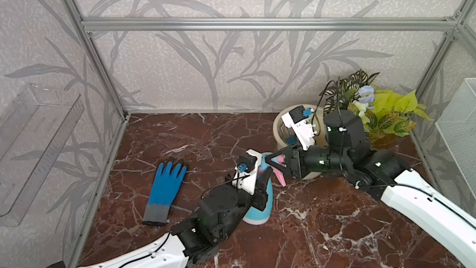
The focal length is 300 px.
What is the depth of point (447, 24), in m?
0.956
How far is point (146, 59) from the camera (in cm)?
108.9
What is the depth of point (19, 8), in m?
0.738
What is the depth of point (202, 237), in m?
0.586
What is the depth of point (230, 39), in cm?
103.0
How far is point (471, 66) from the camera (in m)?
0.940
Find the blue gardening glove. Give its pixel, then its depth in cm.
(168, 180), 100.9 cm
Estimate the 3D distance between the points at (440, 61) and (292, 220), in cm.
75.3
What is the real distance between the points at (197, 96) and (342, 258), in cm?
78.5
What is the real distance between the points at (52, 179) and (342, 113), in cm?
81.7
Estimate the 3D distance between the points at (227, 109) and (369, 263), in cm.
76.7
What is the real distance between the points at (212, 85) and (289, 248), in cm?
66.3
